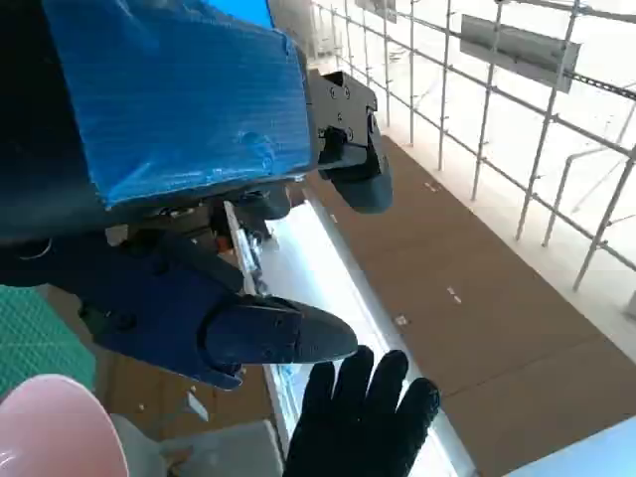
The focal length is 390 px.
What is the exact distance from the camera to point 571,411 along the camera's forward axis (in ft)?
5.690

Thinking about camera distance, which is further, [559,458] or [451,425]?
[451,425]

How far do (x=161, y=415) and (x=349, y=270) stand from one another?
1442mm

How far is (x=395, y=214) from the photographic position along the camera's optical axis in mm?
2942

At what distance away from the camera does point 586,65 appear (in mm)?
2360

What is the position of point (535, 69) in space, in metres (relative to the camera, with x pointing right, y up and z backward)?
(1.488, 1.172, -2.630)

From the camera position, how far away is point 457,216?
111.26 inches

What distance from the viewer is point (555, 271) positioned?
8.652ft

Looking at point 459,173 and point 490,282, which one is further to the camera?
point 459,173

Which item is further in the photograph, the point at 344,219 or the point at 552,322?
the point at 344,219

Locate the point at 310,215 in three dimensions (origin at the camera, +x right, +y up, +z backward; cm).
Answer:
(-5.7, 23.6, -356.8)

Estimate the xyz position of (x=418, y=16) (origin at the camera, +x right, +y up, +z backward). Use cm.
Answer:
(95.7, 210.8, -362.5)

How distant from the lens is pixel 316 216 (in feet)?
11.298

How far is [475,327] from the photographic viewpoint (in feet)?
6.983

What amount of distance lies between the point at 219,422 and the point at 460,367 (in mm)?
1219

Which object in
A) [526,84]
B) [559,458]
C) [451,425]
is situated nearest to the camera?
[559,458]

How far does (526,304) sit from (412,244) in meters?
0.788

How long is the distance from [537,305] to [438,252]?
65.7 cm

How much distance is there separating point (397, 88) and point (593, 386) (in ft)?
11.214

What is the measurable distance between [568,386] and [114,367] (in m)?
2.325

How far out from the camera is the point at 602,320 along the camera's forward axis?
2294mm

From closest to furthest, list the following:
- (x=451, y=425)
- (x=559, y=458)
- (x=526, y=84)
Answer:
(x=559, y=458)
(x=451, y=425)
(x=526, y=84)

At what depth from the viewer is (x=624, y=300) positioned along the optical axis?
7.718ft
